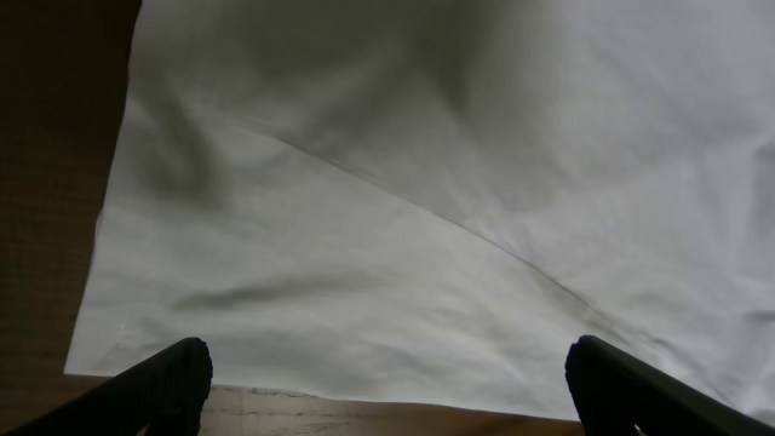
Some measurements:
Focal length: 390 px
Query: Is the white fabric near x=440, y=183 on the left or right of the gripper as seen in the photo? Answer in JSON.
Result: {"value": "right"}
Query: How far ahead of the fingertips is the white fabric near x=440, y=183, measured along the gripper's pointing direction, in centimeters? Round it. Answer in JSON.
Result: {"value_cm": 8}
